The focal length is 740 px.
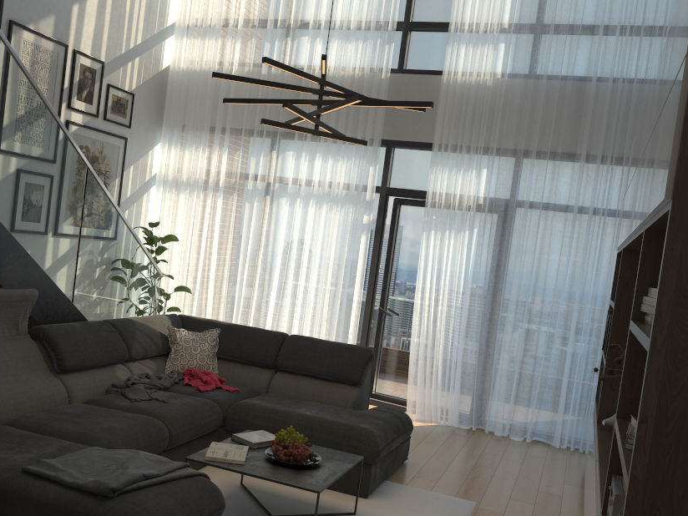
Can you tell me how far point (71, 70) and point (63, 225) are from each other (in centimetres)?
215

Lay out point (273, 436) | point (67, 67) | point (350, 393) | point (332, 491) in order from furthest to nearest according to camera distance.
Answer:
point (67, 67) > point (350, 393) > point (332, 491) > point (273, 436)

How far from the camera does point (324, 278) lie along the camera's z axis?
6.92 metres

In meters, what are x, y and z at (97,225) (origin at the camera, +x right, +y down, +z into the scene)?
(-1.68, -0.22, 4.97)

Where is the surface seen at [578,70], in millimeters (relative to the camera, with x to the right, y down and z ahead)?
(1980, -1586, 6419)

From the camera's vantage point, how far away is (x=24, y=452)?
10.1 feet

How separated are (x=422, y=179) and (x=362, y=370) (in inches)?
97.3

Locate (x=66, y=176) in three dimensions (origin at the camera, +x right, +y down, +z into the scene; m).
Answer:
(-1.75, -0.51, 4.62)

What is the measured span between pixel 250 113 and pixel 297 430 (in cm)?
378

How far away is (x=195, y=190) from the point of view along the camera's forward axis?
7384 mm

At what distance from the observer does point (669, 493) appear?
199 centimetres

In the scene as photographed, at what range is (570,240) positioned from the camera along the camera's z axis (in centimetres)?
626

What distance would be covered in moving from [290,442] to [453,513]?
1.18 m

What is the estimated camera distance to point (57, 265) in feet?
15.2

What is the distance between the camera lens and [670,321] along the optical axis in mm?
2006

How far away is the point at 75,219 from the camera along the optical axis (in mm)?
4750

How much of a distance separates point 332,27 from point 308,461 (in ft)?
15.0

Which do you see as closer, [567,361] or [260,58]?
[567,361]

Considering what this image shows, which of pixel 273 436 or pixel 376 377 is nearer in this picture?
pixel 273 436

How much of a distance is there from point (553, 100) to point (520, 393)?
2.48m

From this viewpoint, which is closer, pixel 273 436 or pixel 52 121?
pixel 273 436

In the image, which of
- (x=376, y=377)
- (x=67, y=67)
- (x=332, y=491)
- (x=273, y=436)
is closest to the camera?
(x=273, y=436)

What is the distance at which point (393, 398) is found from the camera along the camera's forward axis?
23.3 feet
